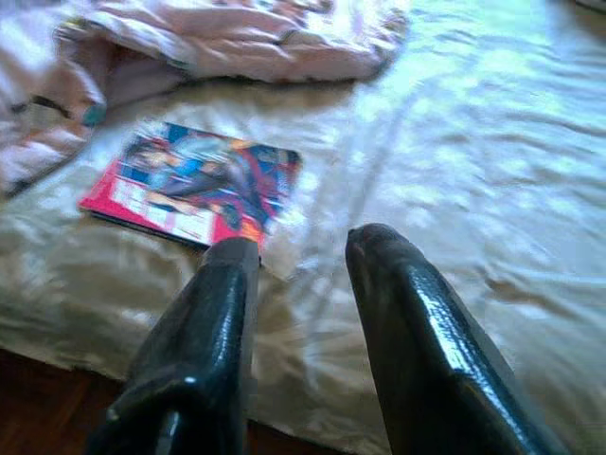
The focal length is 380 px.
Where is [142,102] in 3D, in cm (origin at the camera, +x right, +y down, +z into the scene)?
(-22.1, -16.9, 52.8)

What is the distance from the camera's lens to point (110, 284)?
0.386 m

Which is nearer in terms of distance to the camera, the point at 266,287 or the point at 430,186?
the point at 266,287

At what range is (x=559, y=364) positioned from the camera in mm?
340

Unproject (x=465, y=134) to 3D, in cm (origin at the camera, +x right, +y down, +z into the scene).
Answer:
(21.7, -12.1, 51.0)

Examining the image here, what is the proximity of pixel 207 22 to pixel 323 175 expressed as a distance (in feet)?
0.887

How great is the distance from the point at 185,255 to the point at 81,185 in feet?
0.544

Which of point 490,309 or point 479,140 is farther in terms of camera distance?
point 479,140

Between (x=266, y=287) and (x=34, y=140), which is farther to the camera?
(x=34, y=140)

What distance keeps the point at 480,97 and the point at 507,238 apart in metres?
0.252

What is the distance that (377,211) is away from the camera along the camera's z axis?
42.9 cm

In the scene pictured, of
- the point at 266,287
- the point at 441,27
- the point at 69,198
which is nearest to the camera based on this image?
the point at 266,287

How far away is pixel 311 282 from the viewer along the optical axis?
0.372m

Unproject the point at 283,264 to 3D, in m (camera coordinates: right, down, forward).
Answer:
(-0.018, 0.038, 0.366)

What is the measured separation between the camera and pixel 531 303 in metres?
0.367

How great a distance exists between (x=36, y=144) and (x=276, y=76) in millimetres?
307

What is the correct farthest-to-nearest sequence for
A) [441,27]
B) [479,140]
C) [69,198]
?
[441,27] → [479,140] → [69,198]

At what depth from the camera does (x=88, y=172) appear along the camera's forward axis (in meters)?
0.454

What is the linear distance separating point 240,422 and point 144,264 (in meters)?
0.353

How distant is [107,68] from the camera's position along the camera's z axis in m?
0.496

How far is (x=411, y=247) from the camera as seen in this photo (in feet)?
0.264

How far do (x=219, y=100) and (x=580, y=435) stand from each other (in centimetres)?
53.8

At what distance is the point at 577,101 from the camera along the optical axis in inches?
21.84
